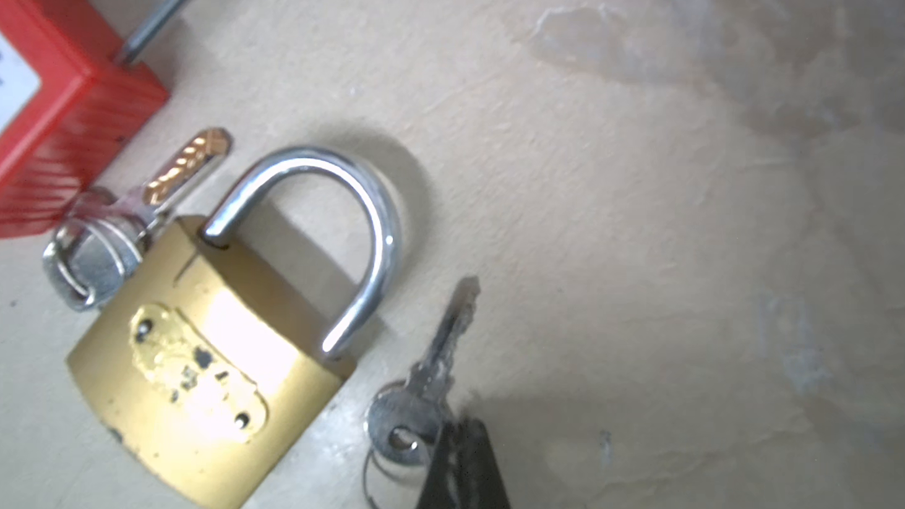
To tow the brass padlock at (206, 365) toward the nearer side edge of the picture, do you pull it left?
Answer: Yes.
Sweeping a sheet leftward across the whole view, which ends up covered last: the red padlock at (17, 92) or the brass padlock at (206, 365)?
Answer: The red padlock.
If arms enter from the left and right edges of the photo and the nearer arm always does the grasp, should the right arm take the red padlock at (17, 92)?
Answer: No.
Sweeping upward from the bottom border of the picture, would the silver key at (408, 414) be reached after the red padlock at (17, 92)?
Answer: No.
